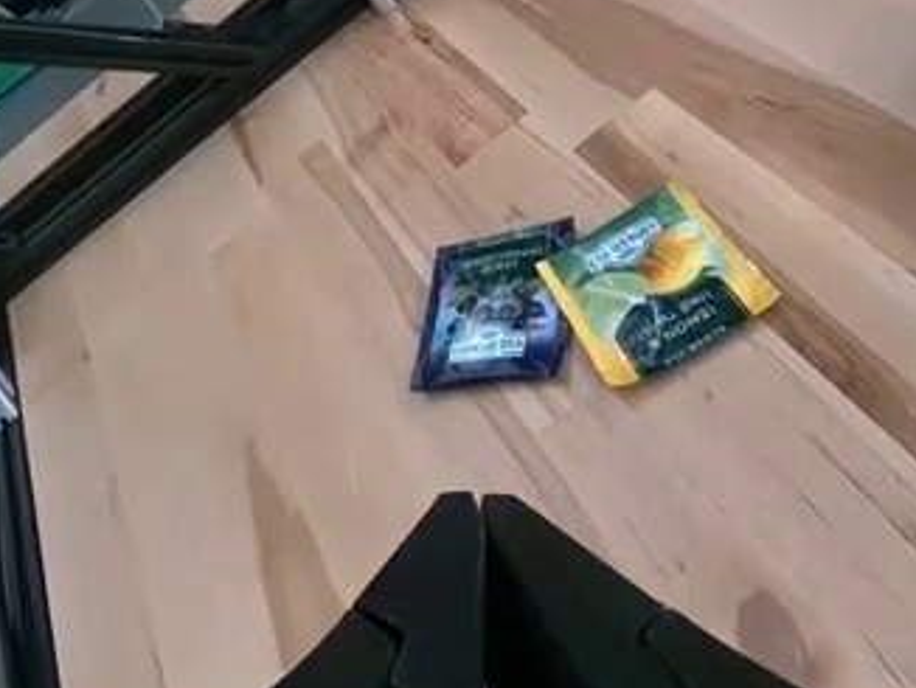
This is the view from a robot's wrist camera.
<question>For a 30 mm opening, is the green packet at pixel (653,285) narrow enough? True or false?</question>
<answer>false</answer>
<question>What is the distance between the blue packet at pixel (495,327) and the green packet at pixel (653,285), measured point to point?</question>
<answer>around 64 mm</answer>
